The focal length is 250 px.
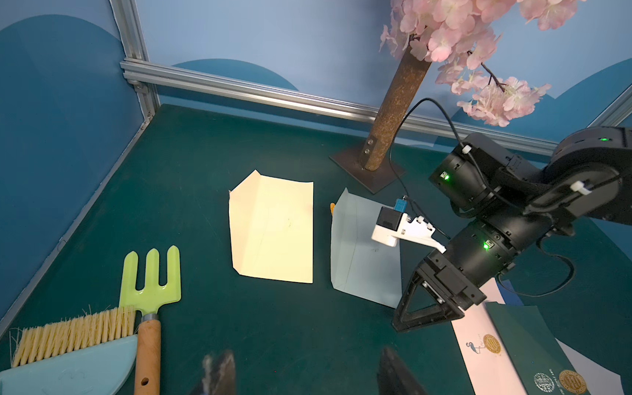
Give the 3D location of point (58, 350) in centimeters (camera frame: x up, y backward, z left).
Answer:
(-15.5, -25.0, 28.2)

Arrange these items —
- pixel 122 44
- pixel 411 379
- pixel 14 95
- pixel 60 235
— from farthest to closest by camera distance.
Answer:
pixel 122 44, pixel 60 235, pixel 14 95, pixel 411 379

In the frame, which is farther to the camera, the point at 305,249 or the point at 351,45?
the point at 351,45

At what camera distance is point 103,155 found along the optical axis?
1.504 ft

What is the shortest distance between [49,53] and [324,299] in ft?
1.664

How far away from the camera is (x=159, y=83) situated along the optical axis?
53.0 cm

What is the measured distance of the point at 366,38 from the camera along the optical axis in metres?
0.541

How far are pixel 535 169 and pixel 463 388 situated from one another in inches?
10.57

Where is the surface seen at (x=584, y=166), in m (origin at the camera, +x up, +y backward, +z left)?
(0.023, -0.216, -0.221)

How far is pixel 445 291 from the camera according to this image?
258mm

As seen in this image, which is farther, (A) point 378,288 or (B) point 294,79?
(B) point 294,79

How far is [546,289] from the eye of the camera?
0.462m

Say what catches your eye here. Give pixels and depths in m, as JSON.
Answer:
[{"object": "grey-blue envelope", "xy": [364, 255], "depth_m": 0.421}, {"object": "green fork", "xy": [151, 278], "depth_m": 0.320}, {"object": "cream envelope", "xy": [272, 232], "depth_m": 0.412}]

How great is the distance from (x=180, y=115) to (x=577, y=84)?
92.5cm

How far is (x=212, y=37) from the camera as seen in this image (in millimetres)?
524

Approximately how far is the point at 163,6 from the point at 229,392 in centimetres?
63.1

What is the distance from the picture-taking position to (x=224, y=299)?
32.7 cm

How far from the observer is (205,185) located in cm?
45.1
